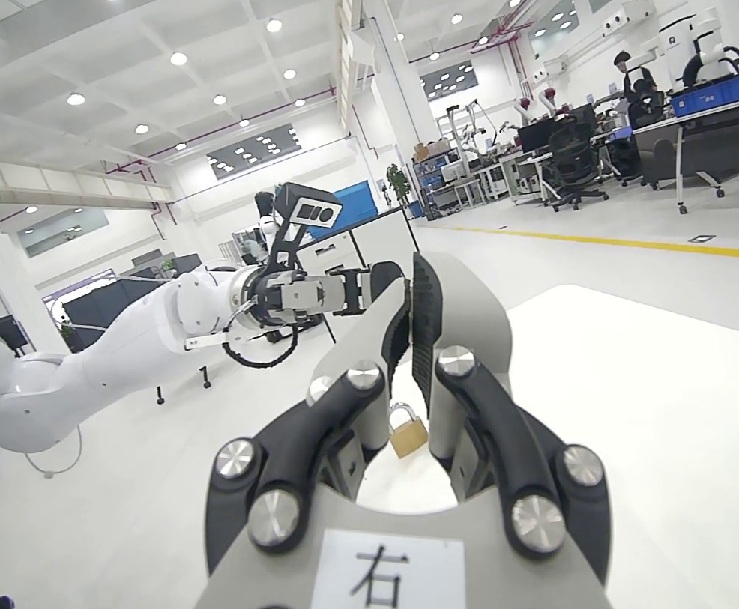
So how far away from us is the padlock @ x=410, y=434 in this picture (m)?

0.440 m

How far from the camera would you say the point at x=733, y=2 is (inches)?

144.7 in

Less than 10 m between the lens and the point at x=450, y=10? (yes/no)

Yes

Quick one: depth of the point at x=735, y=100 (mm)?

1839 mm

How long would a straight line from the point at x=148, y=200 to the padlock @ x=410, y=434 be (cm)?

715.9 cm

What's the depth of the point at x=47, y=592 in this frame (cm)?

170.3 cm

